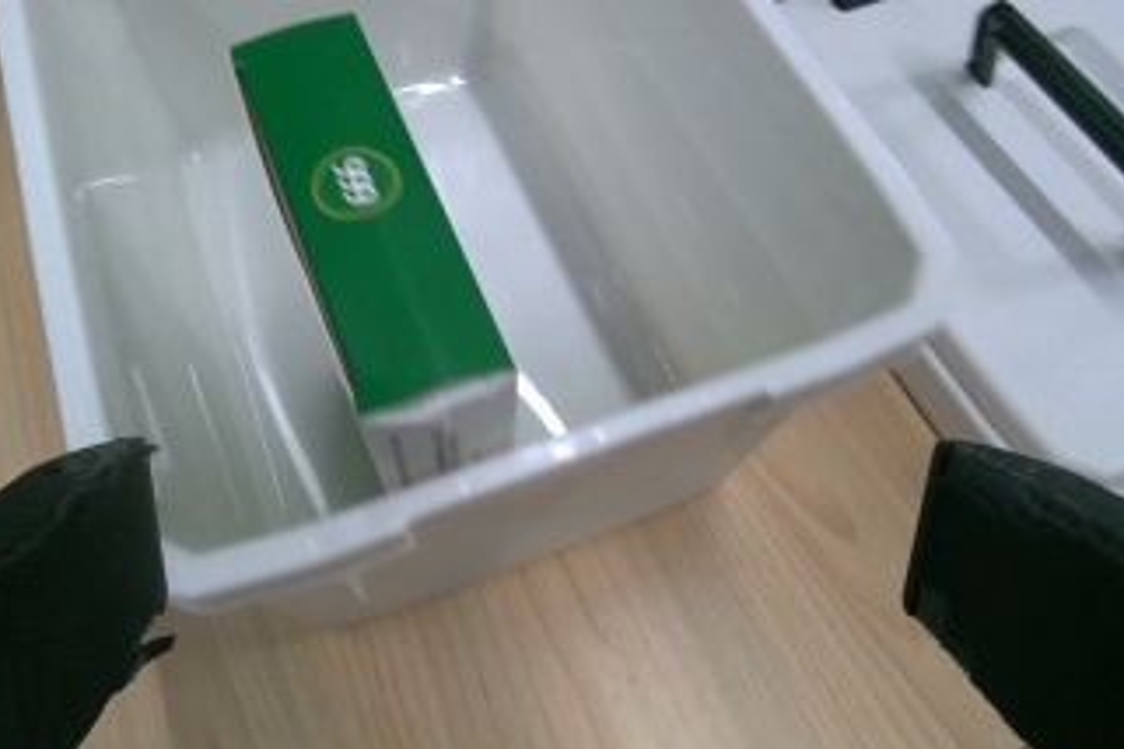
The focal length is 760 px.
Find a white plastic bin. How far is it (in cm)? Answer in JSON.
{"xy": [646, 267], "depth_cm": 28.6}
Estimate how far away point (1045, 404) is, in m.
0.252
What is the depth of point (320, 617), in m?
0.223
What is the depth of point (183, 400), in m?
0.274
